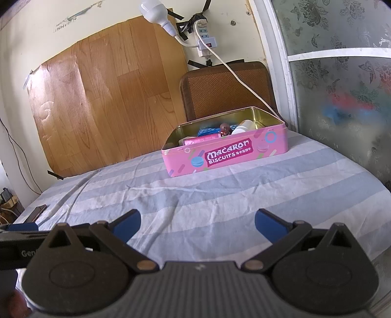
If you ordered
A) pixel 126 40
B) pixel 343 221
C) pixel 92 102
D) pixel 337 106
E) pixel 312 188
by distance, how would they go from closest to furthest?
pixel 343 221 → pixel 312 188 → pixel 337 106 → pixel 126 40 → pixel 92 102

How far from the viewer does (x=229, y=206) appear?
11.38 inches

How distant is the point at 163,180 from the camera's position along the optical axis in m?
0.425

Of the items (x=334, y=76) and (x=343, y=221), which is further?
(x=334, y=76)

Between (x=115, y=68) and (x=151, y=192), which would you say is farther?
(x=115, y=68)

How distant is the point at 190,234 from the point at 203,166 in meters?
0.190

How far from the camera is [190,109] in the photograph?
2.165ft

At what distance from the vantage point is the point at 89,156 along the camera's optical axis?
2.236 feet

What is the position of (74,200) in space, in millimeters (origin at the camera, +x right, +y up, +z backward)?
(-383, -98, -449)

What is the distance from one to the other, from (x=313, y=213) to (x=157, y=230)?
0.790ft

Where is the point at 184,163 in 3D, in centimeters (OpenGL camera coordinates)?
(-3.7, 1.2, -41.4)

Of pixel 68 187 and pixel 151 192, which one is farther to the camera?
pixel 68 187

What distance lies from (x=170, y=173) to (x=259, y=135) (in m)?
0.223

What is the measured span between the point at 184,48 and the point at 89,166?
0.632 metres

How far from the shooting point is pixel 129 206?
1.171 feet

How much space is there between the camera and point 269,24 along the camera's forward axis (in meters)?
0.513

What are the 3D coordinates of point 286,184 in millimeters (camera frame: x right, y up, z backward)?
(152, -28, -293)

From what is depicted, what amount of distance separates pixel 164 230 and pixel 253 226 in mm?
138

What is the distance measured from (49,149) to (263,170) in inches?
35.18

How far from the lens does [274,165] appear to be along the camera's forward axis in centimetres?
35.7

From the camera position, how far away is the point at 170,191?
1.210 feet

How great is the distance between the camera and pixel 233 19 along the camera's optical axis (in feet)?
1.769

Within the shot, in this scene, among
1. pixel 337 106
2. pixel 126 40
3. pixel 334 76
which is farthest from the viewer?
pixel 126 40
